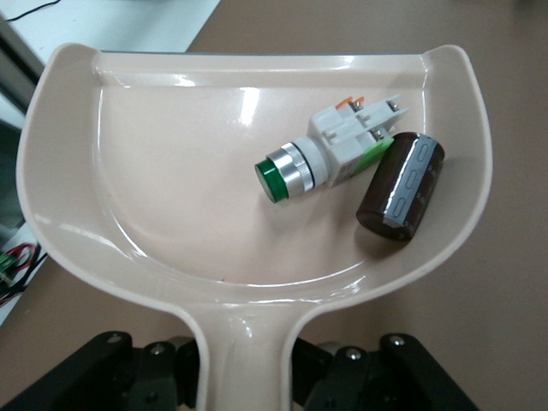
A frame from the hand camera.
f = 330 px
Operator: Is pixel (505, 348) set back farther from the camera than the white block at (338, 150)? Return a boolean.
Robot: true
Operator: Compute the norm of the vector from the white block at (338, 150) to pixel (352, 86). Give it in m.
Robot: about 0.06 metres
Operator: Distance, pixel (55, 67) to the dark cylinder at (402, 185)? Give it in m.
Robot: about 0.19 metres
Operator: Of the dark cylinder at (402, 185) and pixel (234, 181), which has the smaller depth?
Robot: the dark cylinder at (402, 185)
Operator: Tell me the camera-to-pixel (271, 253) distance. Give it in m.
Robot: about 0.18 metres
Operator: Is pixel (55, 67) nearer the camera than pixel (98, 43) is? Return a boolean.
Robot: true
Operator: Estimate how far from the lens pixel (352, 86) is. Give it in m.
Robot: about 0.21 metres
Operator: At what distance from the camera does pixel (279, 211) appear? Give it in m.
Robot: about 0.19 metres
